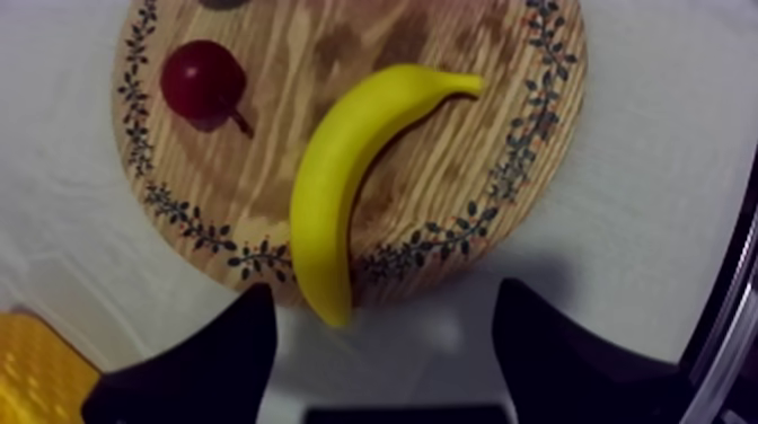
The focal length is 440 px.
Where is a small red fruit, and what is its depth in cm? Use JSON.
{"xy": [203, 82], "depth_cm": 23.8}
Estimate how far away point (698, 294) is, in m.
0.224
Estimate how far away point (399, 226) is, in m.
0.253
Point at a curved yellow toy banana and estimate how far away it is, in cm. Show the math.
Pixel: (350, 192)
Edge pixels: (298, 283), (424, 67)
Size in pixels = sqrt((424 - 298)^2 + (283 - 67)^2) = 250 px
True size ≈ 13.6 cm
Distance = focal length * true size / size in pixels = 440 * 13.6 / 250 = 23.9 cm
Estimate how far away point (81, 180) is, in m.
0.303
